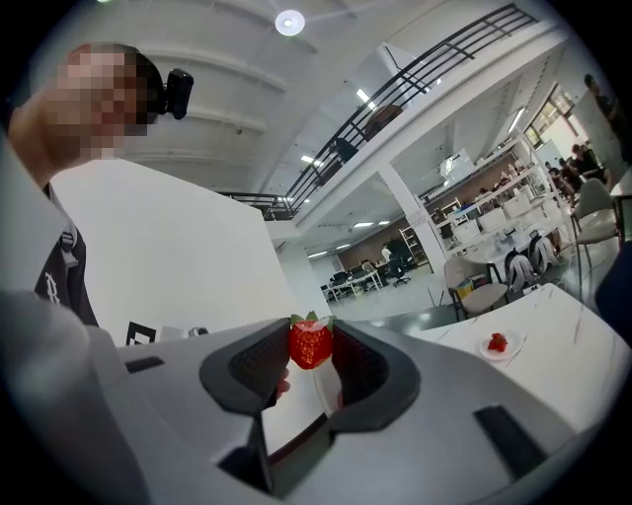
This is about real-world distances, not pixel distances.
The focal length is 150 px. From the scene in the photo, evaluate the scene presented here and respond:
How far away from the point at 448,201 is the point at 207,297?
627.7 centimetres

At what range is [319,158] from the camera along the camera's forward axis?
322.2 cm

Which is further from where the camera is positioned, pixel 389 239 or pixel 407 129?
pixel 389 239

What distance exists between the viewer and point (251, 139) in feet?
12.817

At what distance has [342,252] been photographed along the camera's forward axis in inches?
245.26

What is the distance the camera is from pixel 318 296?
15.734 feet

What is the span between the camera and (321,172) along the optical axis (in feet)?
10.507

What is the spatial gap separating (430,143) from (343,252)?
480.1 cm

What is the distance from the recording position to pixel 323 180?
3179 mm

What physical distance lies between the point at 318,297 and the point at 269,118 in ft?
19.273

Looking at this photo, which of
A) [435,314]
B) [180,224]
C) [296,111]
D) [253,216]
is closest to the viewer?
[180,224]

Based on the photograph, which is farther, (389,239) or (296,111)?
(389,239)

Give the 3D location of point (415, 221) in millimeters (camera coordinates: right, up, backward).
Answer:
(1449, 406, -1887)

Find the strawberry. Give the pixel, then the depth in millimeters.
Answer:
(310,343), 87 millimeters

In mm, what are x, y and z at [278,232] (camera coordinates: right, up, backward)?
(-816, 399, -3359)

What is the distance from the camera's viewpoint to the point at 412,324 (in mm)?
1830

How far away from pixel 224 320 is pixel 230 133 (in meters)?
5.091

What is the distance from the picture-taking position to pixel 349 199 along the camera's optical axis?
2.891m
